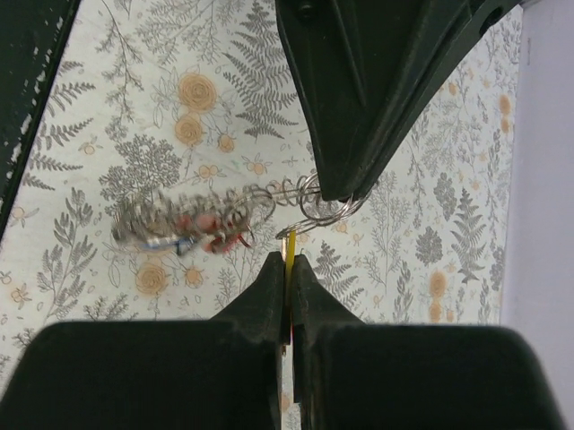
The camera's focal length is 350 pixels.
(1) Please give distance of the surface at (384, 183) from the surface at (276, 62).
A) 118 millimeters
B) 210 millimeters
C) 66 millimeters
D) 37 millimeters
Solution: B)
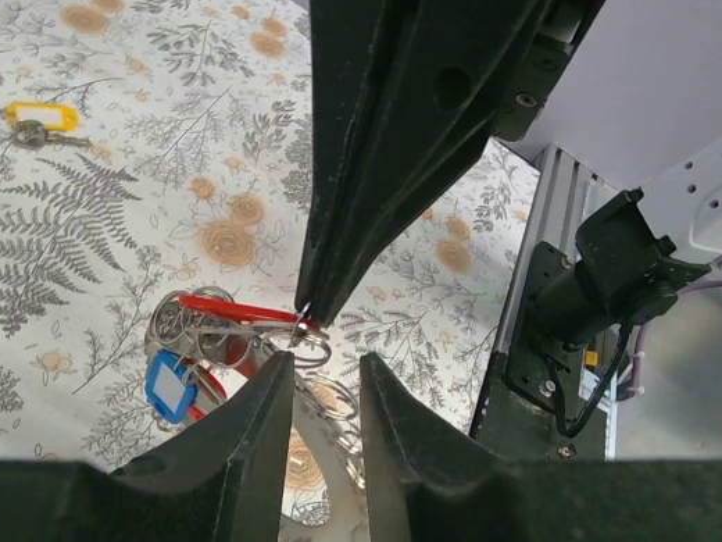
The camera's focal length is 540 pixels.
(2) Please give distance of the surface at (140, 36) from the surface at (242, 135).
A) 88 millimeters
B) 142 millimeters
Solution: B)
